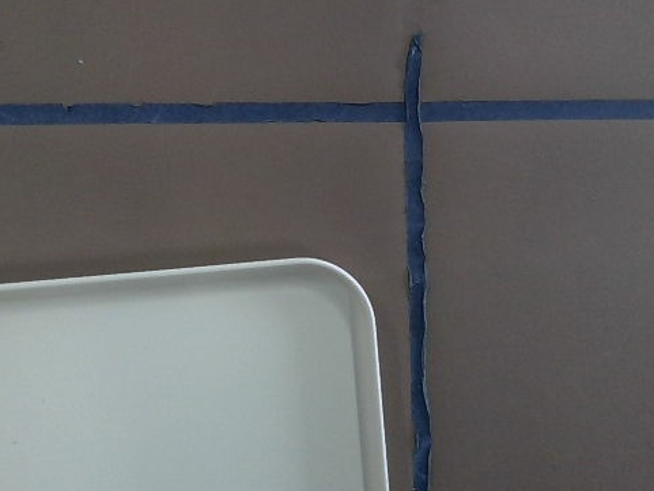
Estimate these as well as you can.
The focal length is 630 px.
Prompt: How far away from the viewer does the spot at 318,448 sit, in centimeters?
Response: around 31.1 centimeters

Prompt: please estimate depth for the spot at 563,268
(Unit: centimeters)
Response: around 32.2 centimeters

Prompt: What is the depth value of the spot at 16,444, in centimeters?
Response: around 30.0 centimeters

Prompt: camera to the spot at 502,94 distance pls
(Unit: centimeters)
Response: around 31.8 centimeters

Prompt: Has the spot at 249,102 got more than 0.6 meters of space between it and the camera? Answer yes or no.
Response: no

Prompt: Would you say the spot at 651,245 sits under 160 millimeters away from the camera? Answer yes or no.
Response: no

